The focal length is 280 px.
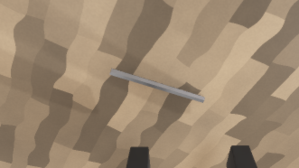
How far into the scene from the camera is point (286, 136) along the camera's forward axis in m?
0.140

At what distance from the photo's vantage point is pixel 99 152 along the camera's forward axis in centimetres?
15.5

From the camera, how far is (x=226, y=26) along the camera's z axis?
105mm

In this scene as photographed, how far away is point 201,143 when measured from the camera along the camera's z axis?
14.7 centimetres

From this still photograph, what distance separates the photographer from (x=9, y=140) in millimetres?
152

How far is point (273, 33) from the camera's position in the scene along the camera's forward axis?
106 millimetres

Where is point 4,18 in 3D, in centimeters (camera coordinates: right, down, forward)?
(-5.3, -2.4, 10.9)

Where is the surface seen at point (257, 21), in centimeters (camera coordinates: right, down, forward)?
(4.1, -2.4, 10.3)

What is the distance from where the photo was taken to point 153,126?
0.459 ft

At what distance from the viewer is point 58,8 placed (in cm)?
10.5

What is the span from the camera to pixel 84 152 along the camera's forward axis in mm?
155
